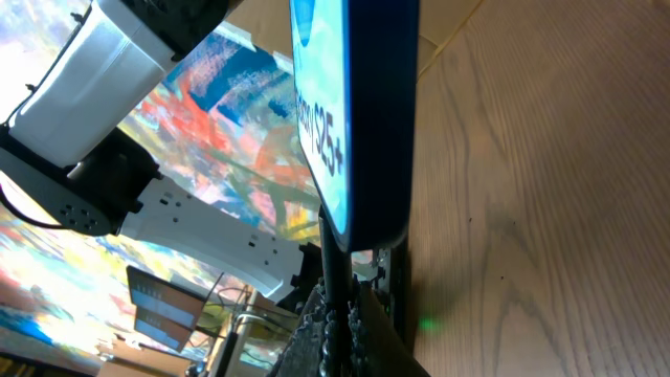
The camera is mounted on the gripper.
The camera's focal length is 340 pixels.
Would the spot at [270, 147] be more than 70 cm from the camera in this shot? yep
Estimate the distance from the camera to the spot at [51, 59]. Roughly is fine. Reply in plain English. Estimated at 95 cm.
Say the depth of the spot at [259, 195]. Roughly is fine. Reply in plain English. Somewhere near 125 cm.
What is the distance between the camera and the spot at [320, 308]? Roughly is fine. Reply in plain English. 8 cm from the camera.
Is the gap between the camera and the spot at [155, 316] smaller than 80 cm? nope
